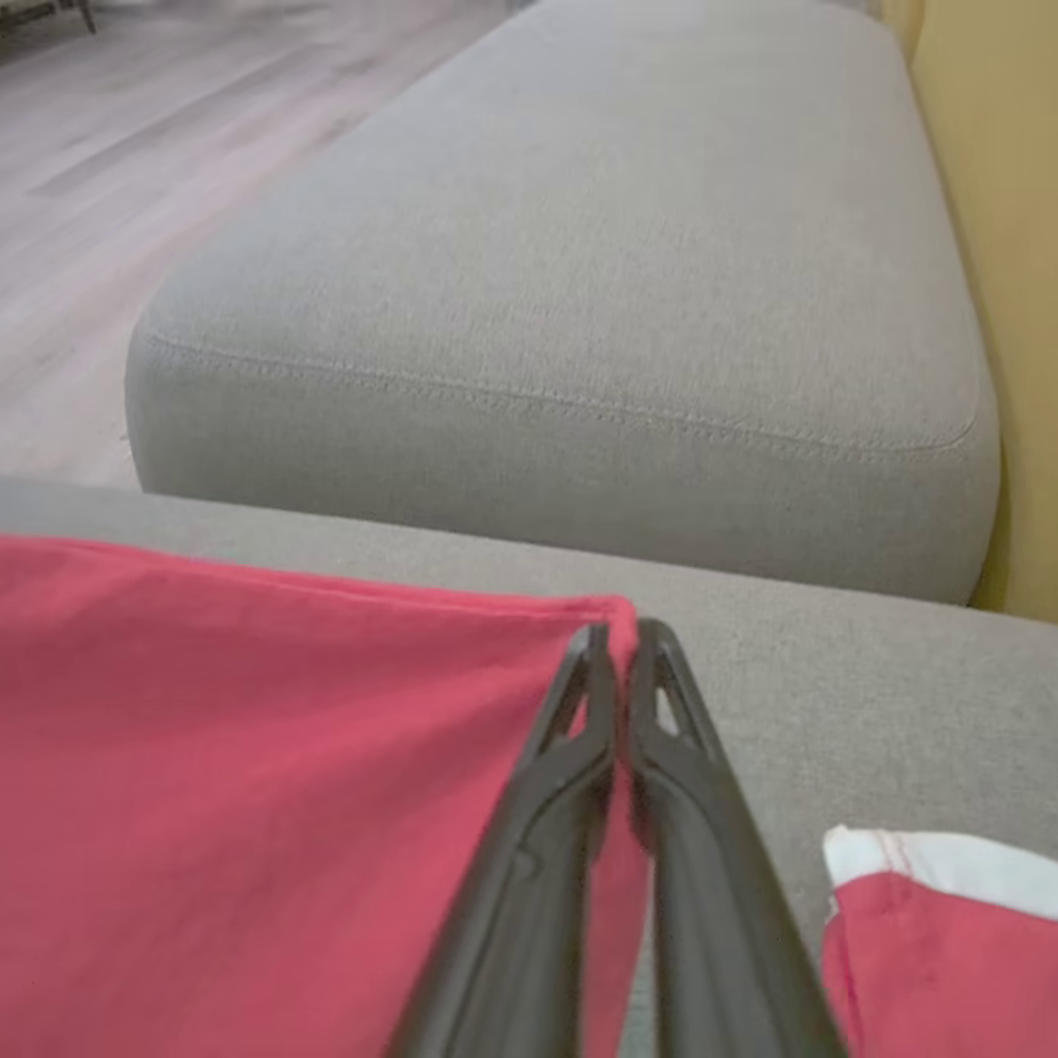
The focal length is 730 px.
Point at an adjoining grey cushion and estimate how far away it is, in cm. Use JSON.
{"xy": [584, 325], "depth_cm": 41.1}
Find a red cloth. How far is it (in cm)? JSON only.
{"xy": [87, 776], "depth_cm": 15.5}
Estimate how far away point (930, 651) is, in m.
0.260
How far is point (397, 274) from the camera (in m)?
0.436
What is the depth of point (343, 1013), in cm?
13.0
